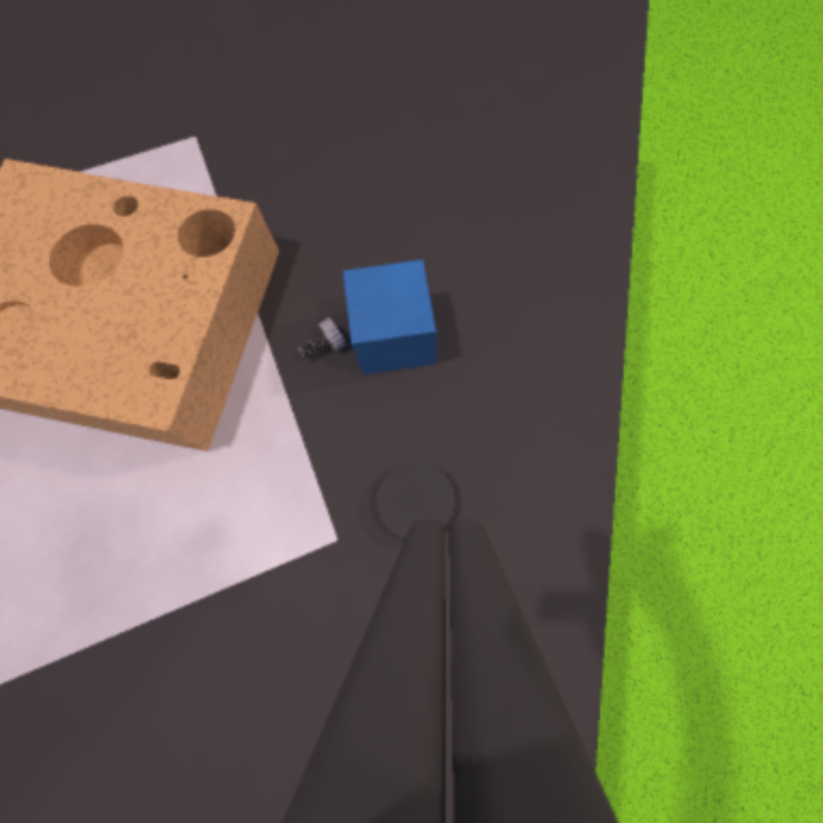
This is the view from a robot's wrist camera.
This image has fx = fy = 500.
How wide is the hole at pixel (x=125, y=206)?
approx. 1.8 cm
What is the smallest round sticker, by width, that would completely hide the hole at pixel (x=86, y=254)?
approx. 5.0 cm
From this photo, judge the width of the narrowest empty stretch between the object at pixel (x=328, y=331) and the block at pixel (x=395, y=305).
approx. 0.9 cm
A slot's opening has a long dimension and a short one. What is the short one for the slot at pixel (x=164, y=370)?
approx. 1.1 cm
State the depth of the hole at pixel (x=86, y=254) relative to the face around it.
approx. 2.3 cm
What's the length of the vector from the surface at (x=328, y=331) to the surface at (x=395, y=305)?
approx. 6.0 cm
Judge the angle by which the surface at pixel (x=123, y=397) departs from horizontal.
approx. 0 degrees
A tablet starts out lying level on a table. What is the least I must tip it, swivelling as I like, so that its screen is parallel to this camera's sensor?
approx. 18 degrees
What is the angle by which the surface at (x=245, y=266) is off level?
approx. 89 degrees
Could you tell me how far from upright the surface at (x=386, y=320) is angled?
approx. 90 degrees
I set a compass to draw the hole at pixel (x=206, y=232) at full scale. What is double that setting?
approx. 4.0 cm
